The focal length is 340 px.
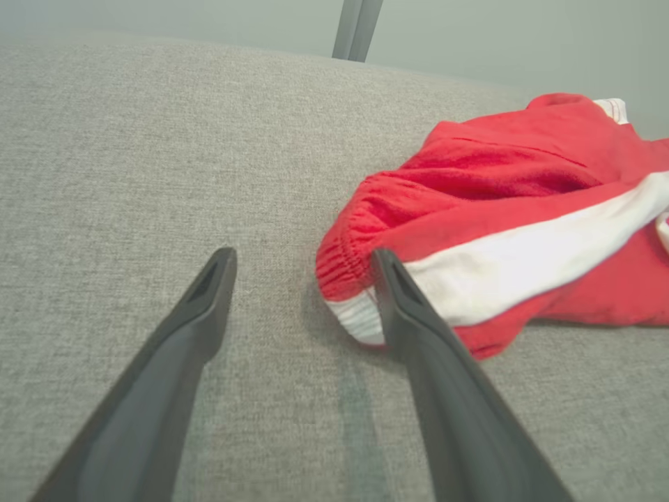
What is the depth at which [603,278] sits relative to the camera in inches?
6.31

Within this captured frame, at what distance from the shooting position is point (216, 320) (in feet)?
0.27

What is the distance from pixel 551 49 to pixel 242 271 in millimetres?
833

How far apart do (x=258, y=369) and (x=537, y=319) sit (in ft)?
0.41

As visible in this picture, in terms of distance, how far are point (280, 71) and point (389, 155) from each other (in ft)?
0.43

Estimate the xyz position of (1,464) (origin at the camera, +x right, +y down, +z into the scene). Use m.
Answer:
(-0.093, 0.060, 0.082)

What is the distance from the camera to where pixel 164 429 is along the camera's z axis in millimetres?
61

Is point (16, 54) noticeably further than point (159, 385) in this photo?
Yes

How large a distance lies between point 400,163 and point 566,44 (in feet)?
2.38

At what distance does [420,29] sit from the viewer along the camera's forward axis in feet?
2.04

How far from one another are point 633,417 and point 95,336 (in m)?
0.21

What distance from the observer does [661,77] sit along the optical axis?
781 mm

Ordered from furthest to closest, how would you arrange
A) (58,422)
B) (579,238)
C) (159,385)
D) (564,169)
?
(564,169), (579,238), (58,422), (159,385)

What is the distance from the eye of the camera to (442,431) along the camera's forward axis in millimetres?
66

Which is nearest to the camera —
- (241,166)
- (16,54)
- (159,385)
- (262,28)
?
(159,385)

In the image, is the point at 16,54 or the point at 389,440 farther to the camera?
the point at 16,54

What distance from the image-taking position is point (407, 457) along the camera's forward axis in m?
0.11

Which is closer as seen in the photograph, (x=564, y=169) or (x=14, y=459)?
(x=14, y=459)

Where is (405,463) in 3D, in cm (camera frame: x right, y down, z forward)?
(2.3, 6.8, 11.3)

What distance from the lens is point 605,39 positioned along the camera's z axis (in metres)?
0.69

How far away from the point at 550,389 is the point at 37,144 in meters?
0.26

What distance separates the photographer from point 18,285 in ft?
0.35

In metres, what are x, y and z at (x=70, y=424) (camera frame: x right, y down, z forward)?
(-0.078, 0.052, 0.092)
